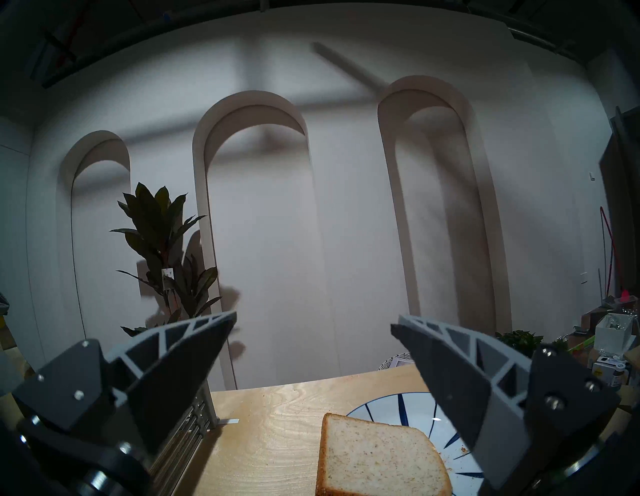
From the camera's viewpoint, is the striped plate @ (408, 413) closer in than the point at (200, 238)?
yes
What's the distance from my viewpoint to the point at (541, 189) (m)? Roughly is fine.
~1.62 m
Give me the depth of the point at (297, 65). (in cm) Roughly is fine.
~161 cm
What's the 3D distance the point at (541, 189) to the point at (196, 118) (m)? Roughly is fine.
~2.62 m
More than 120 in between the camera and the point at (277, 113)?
no
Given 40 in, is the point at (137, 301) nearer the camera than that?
no
